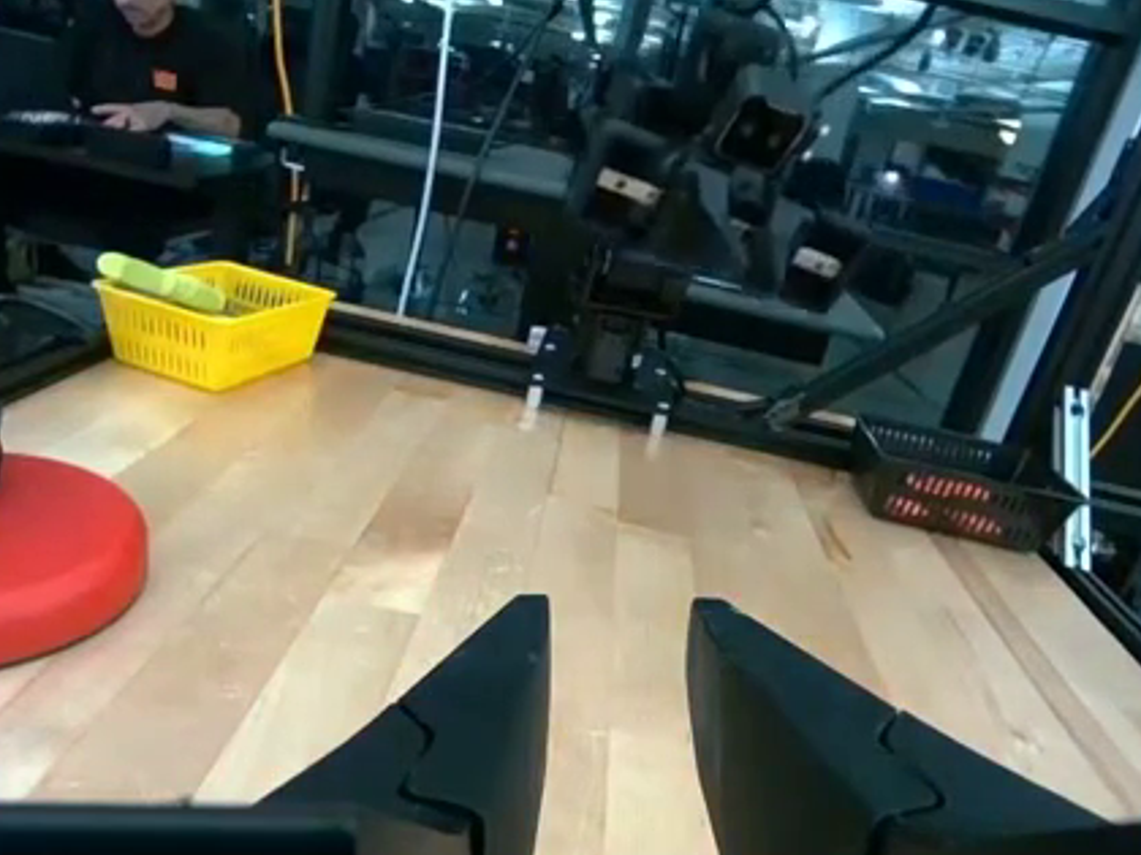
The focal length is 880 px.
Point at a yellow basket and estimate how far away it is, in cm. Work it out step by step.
Pixel: (213, 351)
Edges: (110, 327), (321, 327)
Span in the image = 321 − 110 = 211 px
True span ≈ 15.8 cm
Distance = focal length × true span / span in the image = 880 × 15.8 / 211 = 65.9 cm
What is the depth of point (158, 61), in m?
2.563
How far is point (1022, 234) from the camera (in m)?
3.510
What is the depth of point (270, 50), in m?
2.749
